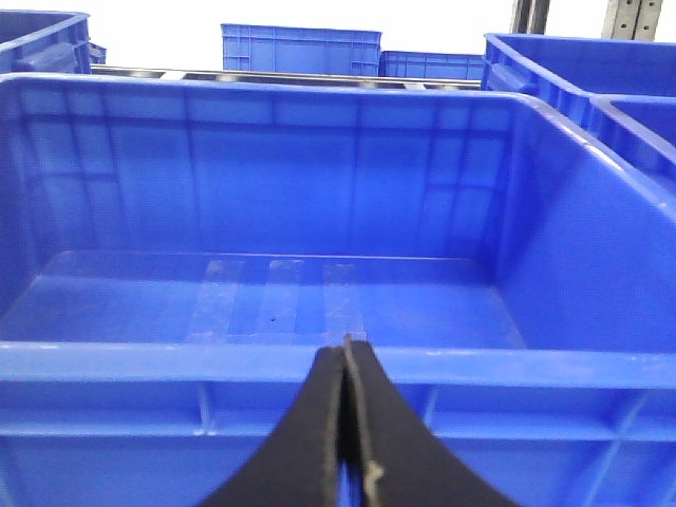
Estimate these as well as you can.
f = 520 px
lateral correction for the blue box @ <201, 232> ... Left.
